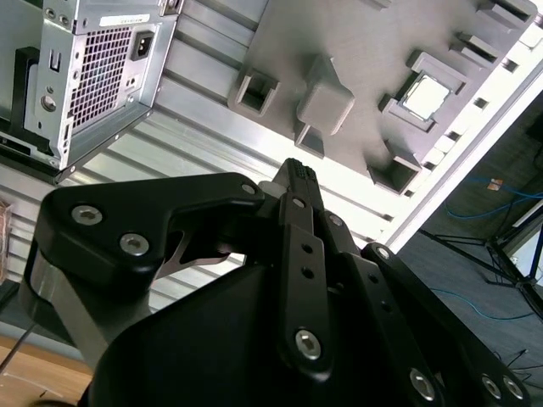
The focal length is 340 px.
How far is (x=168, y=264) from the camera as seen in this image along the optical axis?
0.101 metres

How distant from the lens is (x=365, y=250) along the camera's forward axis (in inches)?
4.74

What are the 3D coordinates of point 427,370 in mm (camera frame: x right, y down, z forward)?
(33, 35, 69)

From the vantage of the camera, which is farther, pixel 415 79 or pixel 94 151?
pixel 415 79

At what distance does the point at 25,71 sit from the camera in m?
0.187

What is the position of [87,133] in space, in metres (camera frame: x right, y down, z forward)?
(-0.145, -0.054, 0.264)

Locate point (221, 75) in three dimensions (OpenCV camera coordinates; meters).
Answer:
(-0.051, -0.130, 0.345)

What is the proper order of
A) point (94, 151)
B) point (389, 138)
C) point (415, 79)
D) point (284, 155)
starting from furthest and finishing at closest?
point (284, 155), point (389, 138), point (415, 79), point (94, 151)

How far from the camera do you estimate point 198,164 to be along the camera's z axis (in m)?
0.400

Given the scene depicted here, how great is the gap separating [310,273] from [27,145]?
0.217 meters

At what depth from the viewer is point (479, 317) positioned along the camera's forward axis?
167.5 cm

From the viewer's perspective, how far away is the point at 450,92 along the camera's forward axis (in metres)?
0.320

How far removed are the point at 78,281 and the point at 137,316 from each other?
0.60 inches

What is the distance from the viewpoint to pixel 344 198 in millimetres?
411

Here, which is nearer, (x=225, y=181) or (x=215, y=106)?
(x=225, y=181)

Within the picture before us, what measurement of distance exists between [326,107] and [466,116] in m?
0.220

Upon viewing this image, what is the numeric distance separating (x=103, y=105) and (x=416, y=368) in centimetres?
29.3

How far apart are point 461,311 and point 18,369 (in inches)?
71.07

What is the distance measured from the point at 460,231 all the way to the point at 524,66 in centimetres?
126.1

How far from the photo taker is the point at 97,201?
0.263 feet

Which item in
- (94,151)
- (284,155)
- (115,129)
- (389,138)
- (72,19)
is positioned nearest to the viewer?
(72,19)

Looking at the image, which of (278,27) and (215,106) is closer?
(278,27)

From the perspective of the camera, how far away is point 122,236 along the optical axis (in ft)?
0.243
